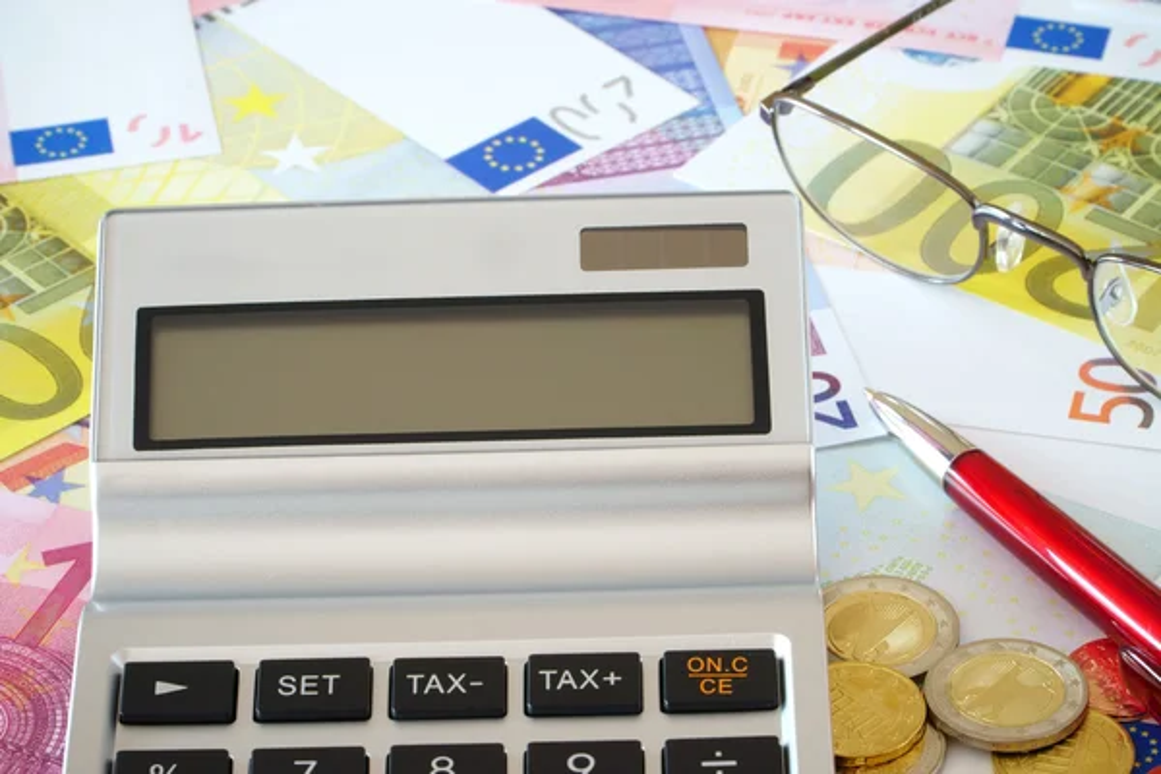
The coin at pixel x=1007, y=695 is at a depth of 37.6 cm.
